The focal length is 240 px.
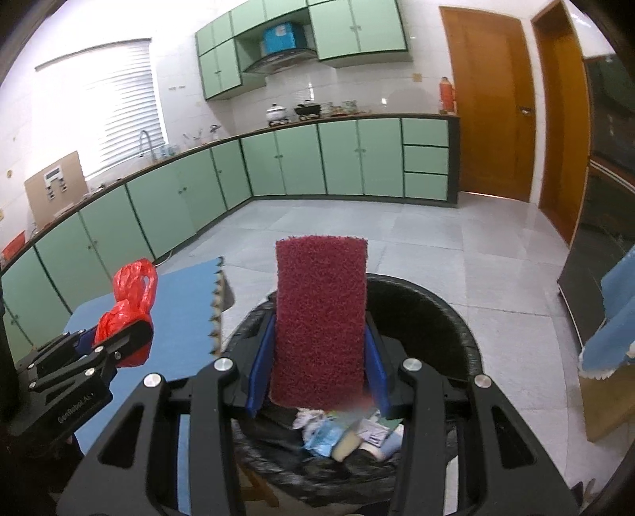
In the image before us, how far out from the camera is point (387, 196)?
1.94 m

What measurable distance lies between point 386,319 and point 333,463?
0.27 metres

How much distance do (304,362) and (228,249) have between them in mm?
1724

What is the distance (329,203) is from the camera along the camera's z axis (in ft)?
6.95

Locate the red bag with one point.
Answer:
(127,306)

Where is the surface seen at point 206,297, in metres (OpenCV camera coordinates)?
(-0.215, 0.072, 0.426)

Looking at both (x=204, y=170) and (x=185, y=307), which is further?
(x=204, y=170)

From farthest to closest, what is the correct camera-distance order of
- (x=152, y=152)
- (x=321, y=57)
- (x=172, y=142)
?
(x=172, y=142), (x=152, y=152), (x=321, y=57)

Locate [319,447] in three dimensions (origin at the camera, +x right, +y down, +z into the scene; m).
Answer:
(0.000, 0.322, 0.330)

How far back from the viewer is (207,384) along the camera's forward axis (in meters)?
0.06

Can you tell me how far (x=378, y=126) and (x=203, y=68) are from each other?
2131mm

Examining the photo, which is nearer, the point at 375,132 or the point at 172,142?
the point at 375,132

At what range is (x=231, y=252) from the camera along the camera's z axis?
163.3 centimetres

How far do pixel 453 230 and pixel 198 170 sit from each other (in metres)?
2.07

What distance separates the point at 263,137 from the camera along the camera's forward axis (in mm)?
2089

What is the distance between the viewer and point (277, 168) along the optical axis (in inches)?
87.92

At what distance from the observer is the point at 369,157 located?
71.18 inches

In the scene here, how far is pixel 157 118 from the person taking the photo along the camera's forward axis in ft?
5.62
